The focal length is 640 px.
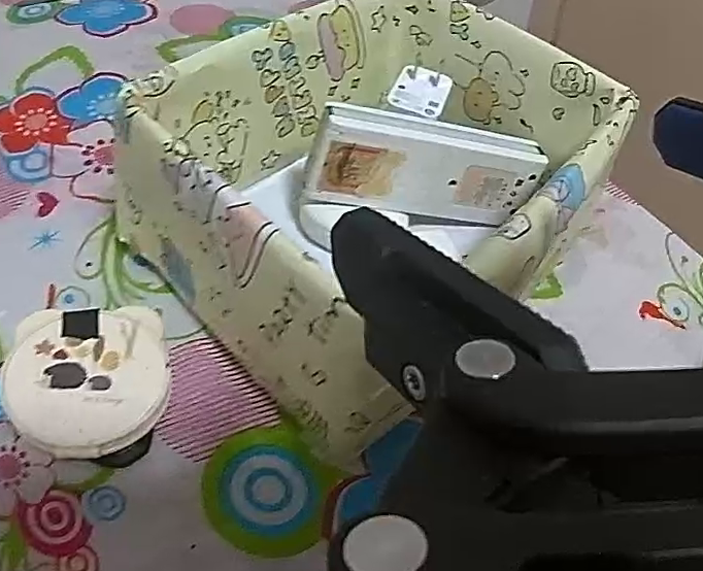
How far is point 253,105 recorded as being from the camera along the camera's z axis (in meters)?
0.287

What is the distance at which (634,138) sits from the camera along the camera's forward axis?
1300 mm

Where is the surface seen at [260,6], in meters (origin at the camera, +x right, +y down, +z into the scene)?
(-0.068, -0.227, 0.480)

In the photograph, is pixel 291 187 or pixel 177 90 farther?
pixel 291 187

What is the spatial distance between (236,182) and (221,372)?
0.099 m

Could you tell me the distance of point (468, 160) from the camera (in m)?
0.298

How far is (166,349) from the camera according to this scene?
0.274 metres

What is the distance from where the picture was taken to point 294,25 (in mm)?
283

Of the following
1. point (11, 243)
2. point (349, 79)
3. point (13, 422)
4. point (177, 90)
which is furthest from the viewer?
point (349, 79)

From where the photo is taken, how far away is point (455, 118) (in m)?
0.350

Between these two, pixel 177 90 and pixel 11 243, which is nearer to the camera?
pixel 177 90

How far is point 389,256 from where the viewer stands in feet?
0.320

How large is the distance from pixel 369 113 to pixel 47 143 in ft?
0.670

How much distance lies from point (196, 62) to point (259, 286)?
0.356 feet

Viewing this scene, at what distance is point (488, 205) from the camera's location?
32.2cm

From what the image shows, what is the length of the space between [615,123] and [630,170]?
1228mm

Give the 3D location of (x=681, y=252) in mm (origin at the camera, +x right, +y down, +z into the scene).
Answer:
(208, -12, 357)

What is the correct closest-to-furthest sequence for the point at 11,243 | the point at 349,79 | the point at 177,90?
the point at 177,90, the point at 11,243, the point at 349,79

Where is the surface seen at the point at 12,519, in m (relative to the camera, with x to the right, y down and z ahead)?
(-0.126, 0.099, 0.214)

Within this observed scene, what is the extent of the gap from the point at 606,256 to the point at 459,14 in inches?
6.19

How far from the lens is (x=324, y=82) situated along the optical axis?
318 millimetres

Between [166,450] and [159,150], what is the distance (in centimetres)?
12.1

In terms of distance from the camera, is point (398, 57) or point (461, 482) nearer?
point (461, 482)
